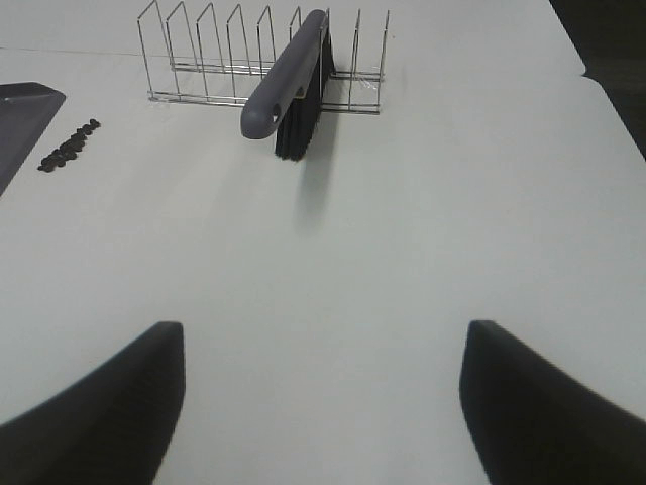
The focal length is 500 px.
Question: How much left-right adjustment before the fingers are lined up with the brush handle? [metres]
Answer: Left 0.026 metres.

Question: Approach-axis distance from fingertips to the brush handle, please. [metres]
Answer: Roughly 0.371 metres.

Question: How far up or down in the gripper frame must the TCP shift to be aligned with the brush handle? [metres]
Answer: Up 0.030 metres.

